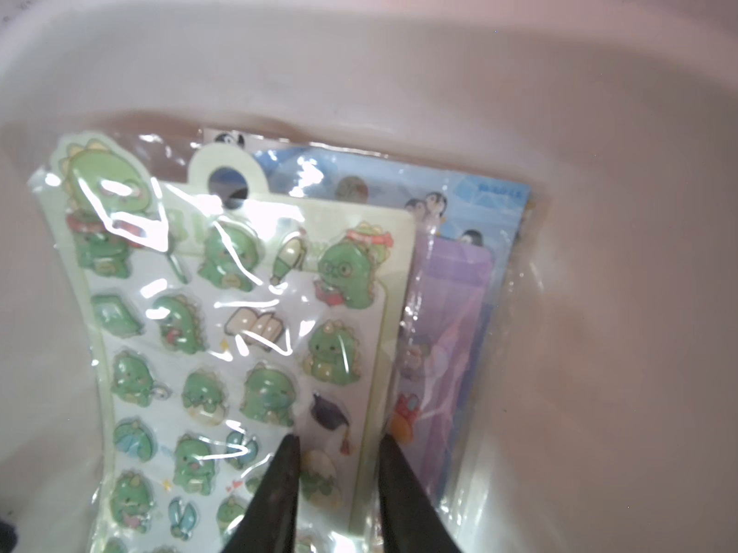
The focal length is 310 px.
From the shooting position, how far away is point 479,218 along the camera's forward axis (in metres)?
0.090

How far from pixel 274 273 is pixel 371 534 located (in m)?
0.088

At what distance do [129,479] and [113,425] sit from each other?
21mm

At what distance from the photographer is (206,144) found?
0.077m

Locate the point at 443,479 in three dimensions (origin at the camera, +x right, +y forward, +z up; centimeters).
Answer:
(2.6, 11.4, -6.8)

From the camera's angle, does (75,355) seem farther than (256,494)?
Yes

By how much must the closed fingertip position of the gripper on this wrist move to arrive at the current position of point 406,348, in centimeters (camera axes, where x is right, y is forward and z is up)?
(2.0, 0.3, 3.0)

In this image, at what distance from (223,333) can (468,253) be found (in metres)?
0.077

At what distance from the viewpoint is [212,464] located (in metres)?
0.102

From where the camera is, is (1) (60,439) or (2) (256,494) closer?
(2) (256,494)

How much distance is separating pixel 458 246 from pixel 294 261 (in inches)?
1.85

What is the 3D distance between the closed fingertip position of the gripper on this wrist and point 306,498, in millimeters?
23

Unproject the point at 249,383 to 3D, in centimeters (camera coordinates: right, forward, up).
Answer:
(-3.8, 9.6, -3.2)

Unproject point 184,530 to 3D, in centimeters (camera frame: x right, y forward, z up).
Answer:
(-6.7, 10.6, -8.6)

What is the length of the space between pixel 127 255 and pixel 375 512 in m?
0.107

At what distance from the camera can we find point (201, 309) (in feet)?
0.291

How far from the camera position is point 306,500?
0.334ft

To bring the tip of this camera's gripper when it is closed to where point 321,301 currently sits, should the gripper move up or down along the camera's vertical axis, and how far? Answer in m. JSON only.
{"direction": "up", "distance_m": 0.044}

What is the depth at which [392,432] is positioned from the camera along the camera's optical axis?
0.337 ft

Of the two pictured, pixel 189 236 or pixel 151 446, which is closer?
pixel 189 236

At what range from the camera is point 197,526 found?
0.106 metres

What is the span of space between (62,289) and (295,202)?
3.18 inches

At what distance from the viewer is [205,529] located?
0.106 m

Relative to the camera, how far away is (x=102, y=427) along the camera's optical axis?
0.101 meters

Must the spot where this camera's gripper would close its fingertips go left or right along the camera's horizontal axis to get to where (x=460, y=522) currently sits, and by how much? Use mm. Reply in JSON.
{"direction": "right", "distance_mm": 41}
